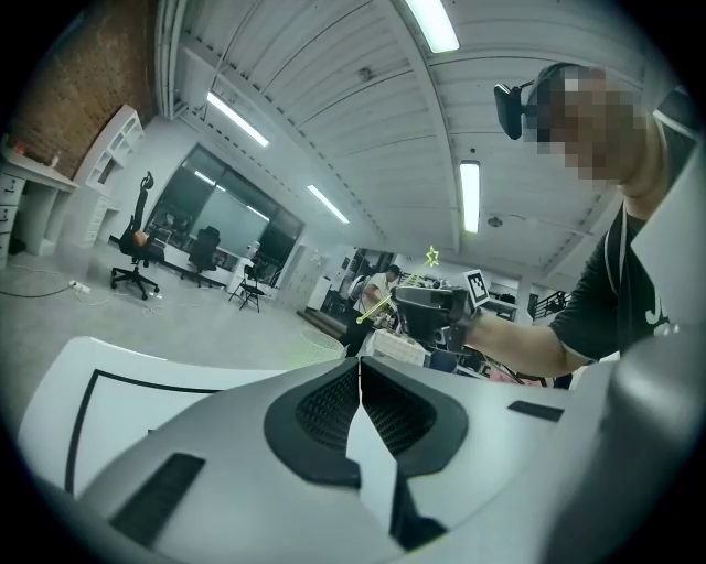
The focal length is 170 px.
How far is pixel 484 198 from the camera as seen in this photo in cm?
186.7

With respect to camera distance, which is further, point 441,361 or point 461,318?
point 441,361

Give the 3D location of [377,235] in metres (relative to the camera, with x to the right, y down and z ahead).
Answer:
(0.600, -1.235, 4.482)

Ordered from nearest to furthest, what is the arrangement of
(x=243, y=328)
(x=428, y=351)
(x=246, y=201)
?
(x=243, y=328), (x=428, y=351), (x=246, y=201)

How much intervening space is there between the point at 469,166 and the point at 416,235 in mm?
2387

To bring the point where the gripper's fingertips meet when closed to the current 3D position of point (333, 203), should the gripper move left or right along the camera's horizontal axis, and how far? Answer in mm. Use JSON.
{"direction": "left", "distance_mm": 549}

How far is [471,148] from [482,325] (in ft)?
7.103

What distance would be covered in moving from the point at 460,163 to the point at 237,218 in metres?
4.613

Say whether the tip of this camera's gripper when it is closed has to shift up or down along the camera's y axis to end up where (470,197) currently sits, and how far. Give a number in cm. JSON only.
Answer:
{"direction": "up", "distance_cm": 102.8}

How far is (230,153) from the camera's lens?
9.250ft

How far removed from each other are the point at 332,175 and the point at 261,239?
106.61 inches

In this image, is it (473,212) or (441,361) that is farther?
(441,361)

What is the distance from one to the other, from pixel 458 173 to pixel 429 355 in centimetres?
289.8

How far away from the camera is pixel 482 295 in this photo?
0.882ft

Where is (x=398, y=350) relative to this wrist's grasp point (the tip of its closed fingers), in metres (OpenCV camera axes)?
(0.484, 0.769, 1.693)

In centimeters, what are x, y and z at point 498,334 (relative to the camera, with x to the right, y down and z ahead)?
(25.0, 9.6, 23.3)

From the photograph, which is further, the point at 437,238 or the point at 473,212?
the point at 437,238

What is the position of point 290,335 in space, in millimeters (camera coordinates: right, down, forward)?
(-1173, 1004, 2797)

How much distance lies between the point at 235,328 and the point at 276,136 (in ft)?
10.545

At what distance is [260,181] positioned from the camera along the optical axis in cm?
363.7

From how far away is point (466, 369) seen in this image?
7.716 feet

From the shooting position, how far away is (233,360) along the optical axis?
1.336 metres

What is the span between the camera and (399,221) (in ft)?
11.359

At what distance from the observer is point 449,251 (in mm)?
3585

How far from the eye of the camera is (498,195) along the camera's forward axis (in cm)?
169.6

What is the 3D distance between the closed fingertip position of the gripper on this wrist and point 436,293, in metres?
0.198

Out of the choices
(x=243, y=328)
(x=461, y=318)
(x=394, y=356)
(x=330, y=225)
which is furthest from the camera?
(x=330, y=225)
